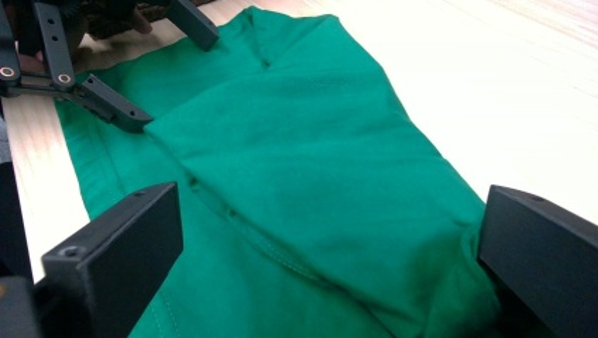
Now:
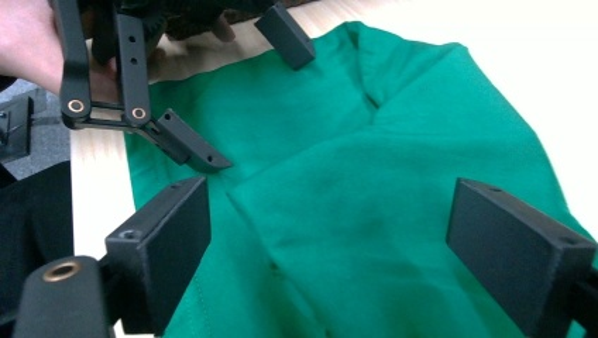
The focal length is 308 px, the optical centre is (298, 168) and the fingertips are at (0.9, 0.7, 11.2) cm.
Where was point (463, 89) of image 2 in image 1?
[332, 45]
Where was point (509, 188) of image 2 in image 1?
[356, 100]
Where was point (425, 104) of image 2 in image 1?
[304, 59]
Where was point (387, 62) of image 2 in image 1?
[277, 35]
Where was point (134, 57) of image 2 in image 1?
[54, 35]
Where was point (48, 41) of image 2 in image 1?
out of view
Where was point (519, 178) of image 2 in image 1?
[364, 94]
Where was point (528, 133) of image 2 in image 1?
[376, 67]
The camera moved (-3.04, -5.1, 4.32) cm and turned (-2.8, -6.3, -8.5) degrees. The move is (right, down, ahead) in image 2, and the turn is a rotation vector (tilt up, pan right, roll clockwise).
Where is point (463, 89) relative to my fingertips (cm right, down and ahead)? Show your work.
Match in image 1: (332, 45)
Lens distortion: small
With the camera's turn undone = (332, 45) rotated by (2.8, 6.3, 8.5) degrees = (388, 34)
Parallax in x = 388 - 463 = -75 px
Pixels from centre = 388 - 298 = 90 px
Depth = (focal length · move right - pixels from centre · move ahead) / parallax = (308 · (-3.04) - 90 · 4.32) / (-75) = (-936.32 - 388.8) / (-75) = -1325.12 / (-75) = 17.7 cm
Right of the camera = (x - centre x) · depth / focal length = (463 - 298) · 17.7 / 308 = 9.5 cm
Down from the camera = (y - centre y) · depth / focal length = (89 - 168) · 17.7 / 308 = -4.5 cm
From the fingertips = (right, down, depth) - fingertips = (9.5, -4.5, 17.7) - (0.9, 0.7, 11.2) = (8.6, -5.2, 6.5) cm
If I closed now, would that point be between the fingertips? no
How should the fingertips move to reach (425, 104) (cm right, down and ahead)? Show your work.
Match in image 1: (304, 59)
Lens distortion: small
With the camera's turn undone = (304, 59) rotated by (2.8, 6.3, 8.5) degrees = (356, 45)
Parallax in x = 356 - 425 = -69 px
Pixels from centre = 356 - 298 = 58 px
Depth = (focal length · move right - pixels from centre · move ahead) / parallax = (308 · (-3.04) - 58 · 4.32) / (-69) = (-936.32 - 250.56) / (-69) = -1186.88 / (-69) = 17.2 cm
Right of the camera = (x - centre x) · depth / focal length = (425 - 298) · 17.2 / 308 = 7.1 cm
Down from the camera = (y - centre y) · depth / focal length = (104 - 168) · 17.2 / 308 = -3.6 cm
From the fingertips = (right, down, depth) - fingertips = (7.1, -3.6, 17.2) - (0.9, 0.7, 11.2) = (6.2, -4.3, 6.0) cm
If I closed now, would that point be between the fingertips? no
